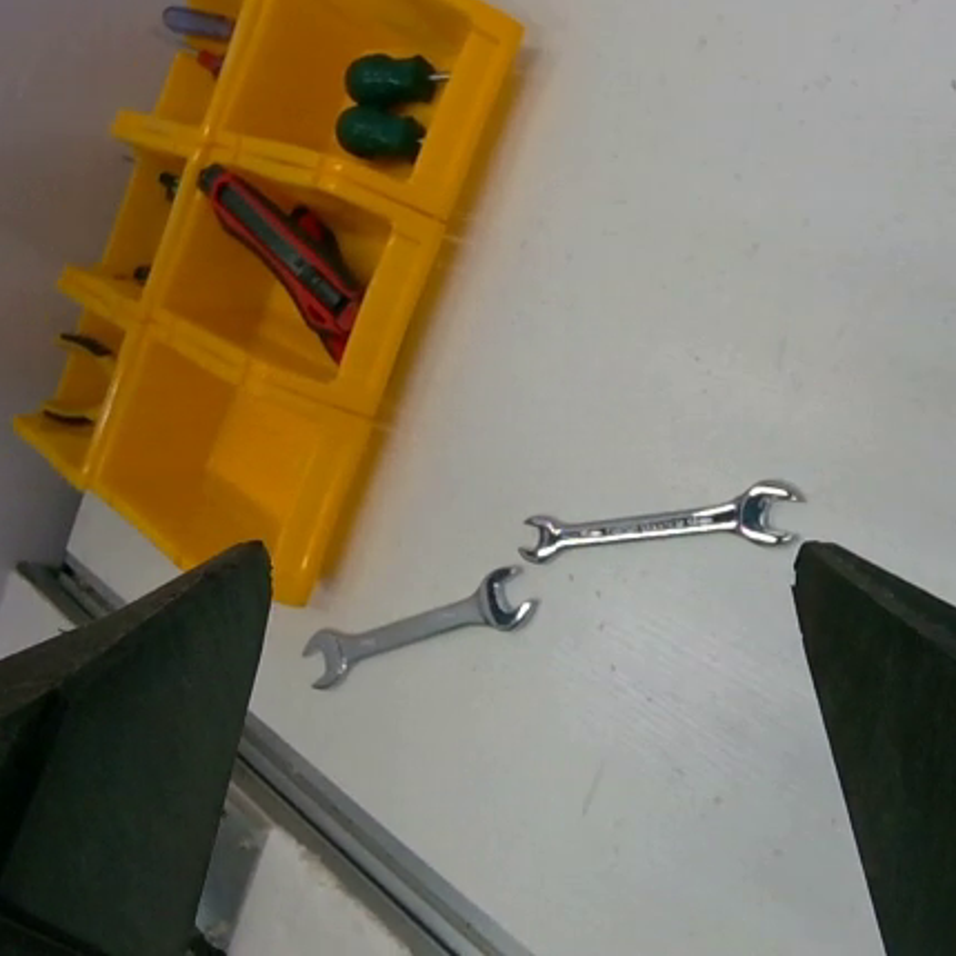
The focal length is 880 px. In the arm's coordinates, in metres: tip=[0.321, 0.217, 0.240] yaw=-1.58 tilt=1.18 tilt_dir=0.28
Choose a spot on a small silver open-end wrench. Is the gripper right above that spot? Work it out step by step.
Small silver open-end wrench: pixel (743, 516)
Where the gripper would land: (894, 612)
Offset right in the picture ≈ -0.059 m
Offset up in the picture ≈ 0.044 m
Picture right, in the arm's axes = (cos(yaw), sin(yaw)) = (cos(-1.58), sin(-1.58)) = (-0.009, -1.000)
Picture up, in the arm's axes = (-sin(yaw), cos(yaw)) = (1.000, -0.009)
Move = offset right × picture right + offset up × picture up = -0.059 × (-0.009, -1.000) + 0.044 × (1.000, -0.009) = (0.045, 0.059) m
Target = tip + move = (0.321, 0.217) + (0.045, 0.059) = (0.366, 0.276) m
Length of the move = √(0.045² + 0.059²) = 0.074 m
Lined up (within 0.02 m)? 0.074 ≥ 0.02, so no
